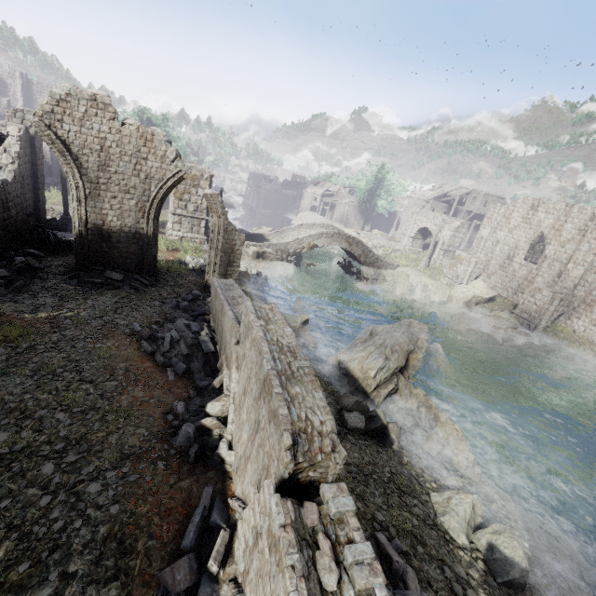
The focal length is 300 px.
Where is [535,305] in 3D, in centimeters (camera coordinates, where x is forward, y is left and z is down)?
(2519, -2011, 67)

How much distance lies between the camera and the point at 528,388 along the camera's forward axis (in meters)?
18.6

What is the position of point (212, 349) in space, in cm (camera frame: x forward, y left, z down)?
(1013, 290, 176)

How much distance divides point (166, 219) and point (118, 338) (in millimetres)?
23568

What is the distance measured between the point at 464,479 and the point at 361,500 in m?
5.68

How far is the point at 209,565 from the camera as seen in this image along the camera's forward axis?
4.23 metres

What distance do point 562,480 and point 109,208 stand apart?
2266 cm

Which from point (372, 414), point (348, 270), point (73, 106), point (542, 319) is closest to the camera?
point (372, 414)

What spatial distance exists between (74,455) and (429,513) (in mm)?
8009

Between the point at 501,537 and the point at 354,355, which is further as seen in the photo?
the point at 354,355

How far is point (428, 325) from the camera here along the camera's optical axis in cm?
2542

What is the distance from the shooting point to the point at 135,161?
1291cm

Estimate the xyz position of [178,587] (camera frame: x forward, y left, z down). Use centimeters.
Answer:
(407, 163, 395)

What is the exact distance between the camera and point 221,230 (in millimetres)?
15508

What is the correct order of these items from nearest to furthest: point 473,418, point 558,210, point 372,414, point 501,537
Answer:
point 501,537 < point 372,414 < point 473,418 < point 558,210

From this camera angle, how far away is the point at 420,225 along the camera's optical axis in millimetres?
40594

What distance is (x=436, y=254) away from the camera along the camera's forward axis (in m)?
38.2

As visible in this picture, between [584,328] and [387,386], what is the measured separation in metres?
23.2

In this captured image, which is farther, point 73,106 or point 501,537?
point 73,106

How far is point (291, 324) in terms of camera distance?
56.5ft

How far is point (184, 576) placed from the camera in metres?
4.09

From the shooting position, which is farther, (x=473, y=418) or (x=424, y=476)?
(x=473, y=418)

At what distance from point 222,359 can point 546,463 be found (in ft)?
49.2
